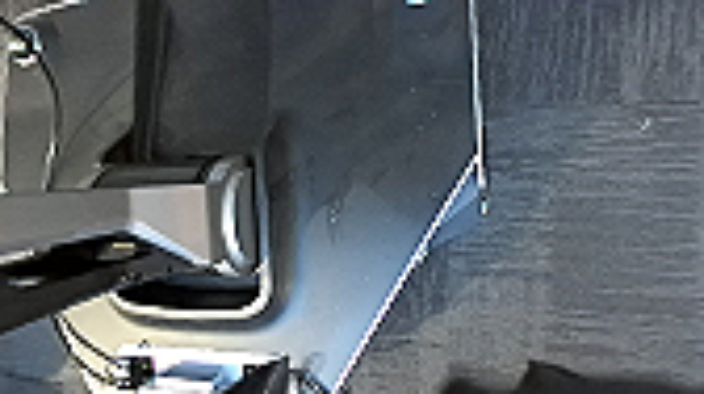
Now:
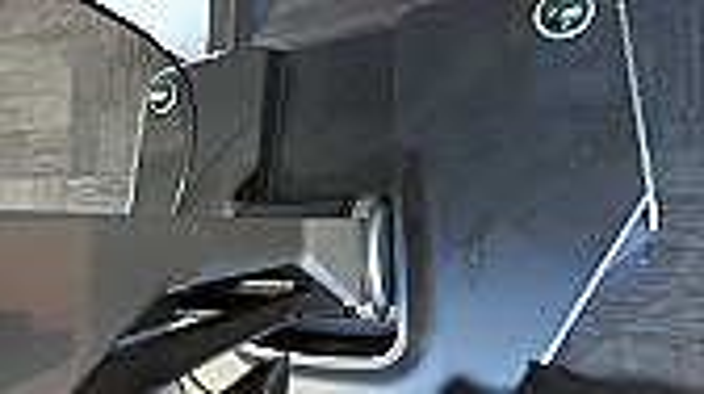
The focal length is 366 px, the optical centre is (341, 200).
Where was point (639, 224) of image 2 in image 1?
[467, 184]
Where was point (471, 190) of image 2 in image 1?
[333, 151]
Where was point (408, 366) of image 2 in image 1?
[274, 315]
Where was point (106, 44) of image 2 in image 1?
out of view
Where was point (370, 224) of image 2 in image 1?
[223, 188]
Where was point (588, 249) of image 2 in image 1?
[426, 206]
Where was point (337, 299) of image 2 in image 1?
[185, 261]
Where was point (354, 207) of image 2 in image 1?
[211, 171]
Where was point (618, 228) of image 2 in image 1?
[450, 188]
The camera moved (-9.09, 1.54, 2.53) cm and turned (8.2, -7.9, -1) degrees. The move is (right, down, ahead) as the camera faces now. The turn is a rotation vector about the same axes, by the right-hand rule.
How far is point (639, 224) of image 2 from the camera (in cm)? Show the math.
Same point in image 1: (467, 184)
Lens distortion: small
With the camera's turn undone = (467, 184) rotated by (-8.2, 7.9, 1) degrees = (527, 240)
Parallax in x = 527 - 639 = -112 px
Pixels from centre = 527 - 341 = 186 px
Depth = (focal length × move right - pixels from centre × move ahead) / parallax = (366 × (-9.09) - 186 × 2.53) / (-112) = (-3326.94 - 470.58) / (-112) = -3797.52 / (-112) = 33.9 cm
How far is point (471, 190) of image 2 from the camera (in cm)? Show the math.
Same point in image 1: (333, 151)
Lens distortion: small
With the camera's turn undone = (333, 151) rotated by (-8.2, 7.9, 1) degrees = (384, 204)
Parallax in x = 384 - 471 = -87 px
Pixels from centre = 384 - 341 = 43 px
Depth = (focal length × move right - pixels from centre × move ahead) / parallax = (366 × (-9.09) - 43 × 2.53) / (-87) = (-3326.94 - 108.79) / (-87) = -3435.73 / (-87) = 39.5 cm
